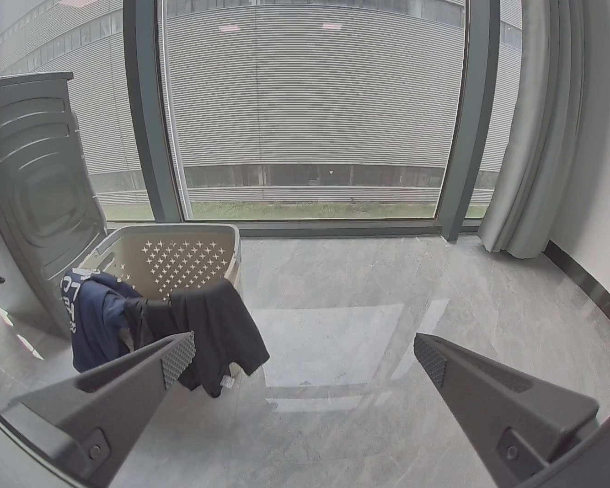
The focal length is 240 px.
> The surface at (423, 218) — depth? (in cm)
129.5cm
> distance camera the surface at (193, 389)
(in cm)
56.1cm
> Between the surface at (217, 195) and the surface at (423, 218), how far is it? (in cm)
115.1cm
